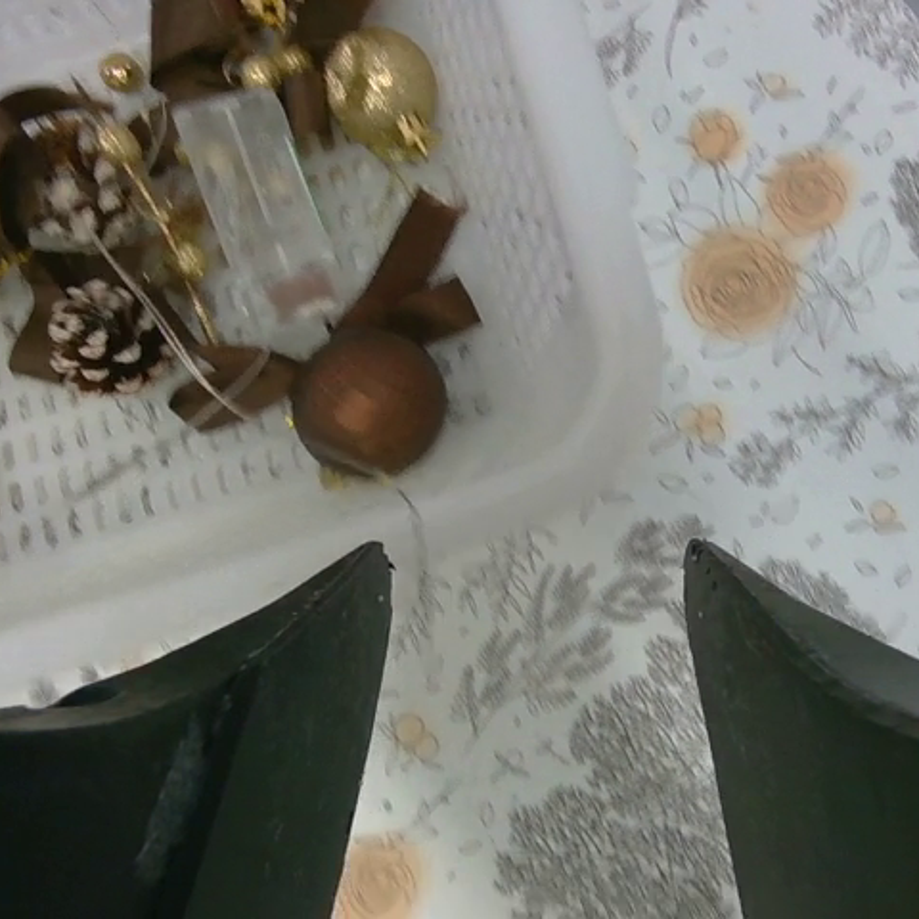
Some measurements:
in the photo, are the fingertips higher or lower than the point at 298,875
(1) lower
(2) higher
(2) higher
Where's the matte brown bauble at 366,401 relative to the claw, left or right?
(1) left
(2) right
(1) left
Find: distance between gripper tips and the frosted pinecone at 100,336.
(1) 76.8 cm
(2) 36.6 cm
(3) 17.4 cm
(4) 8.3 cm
(3) 17.4 cm
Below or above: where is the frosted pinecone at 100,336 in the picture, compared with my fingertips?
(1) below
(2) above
(2) above
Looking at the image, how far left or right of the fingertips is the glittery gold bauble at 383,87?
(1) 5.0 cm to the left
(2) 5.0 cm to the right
(1) 5.0 cm to the left
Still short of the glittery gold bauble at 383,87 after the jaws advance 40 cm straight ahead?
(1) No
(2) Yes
(1) No
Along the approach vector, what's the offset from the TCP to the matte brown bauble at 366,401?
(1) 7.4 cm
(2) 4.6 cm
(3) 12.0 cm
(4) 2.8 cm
(1) 7.4 cm
